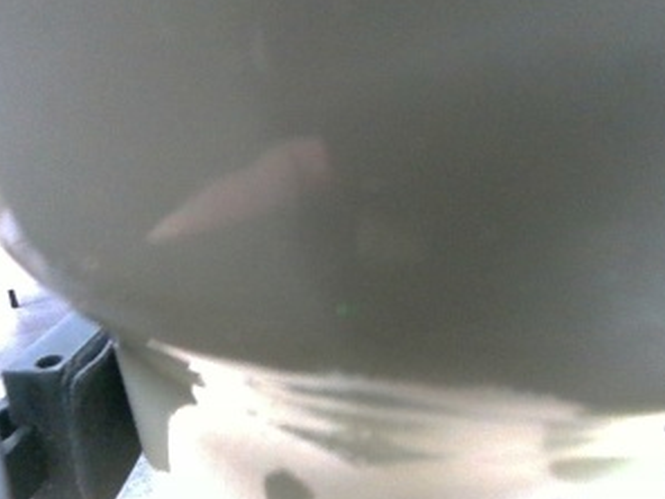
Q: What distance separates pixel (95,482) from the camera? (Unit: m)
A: 0.072
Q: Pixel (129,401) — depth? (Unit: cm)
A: 7.9
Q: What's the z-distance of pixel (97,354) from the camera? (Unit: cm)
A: 7.4
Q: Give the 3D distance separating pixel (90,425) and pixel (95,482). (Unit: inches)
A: 0.3
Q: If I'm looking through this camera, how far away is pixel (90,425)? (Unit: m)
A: 0.071
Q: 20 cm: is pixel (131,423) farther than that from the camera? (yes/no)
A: No
